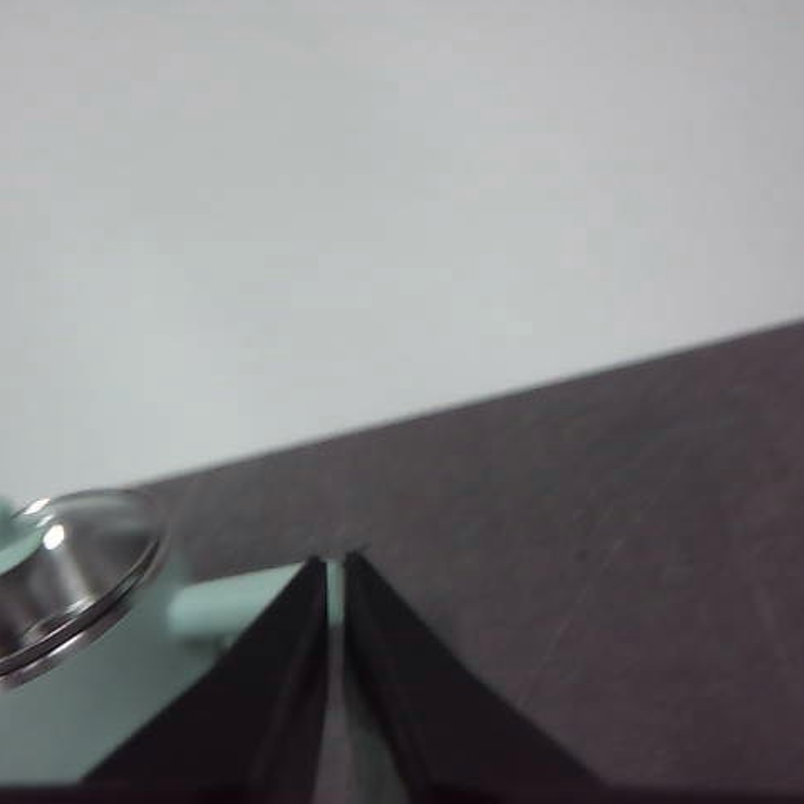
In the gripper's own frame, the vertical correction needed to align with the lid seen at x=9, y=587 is 131 millimeters down.
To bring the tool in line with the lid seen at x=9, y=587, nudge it left.
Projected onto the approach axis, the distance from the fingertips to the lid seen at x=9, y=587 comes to 185 millimeters.
